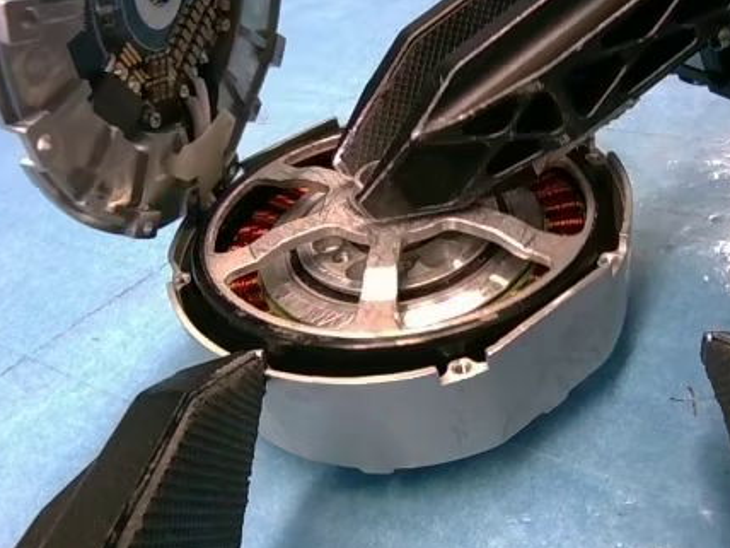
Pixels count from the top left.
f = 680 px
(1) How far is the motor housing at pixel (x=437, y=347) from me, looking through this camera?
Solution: Looks like 10.7 cm.
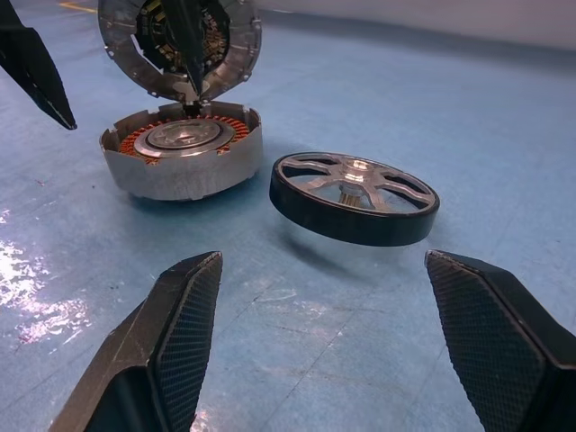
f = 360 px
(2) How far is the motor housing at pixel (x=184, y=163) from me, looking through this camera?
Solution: Looks like 19.0 cm.
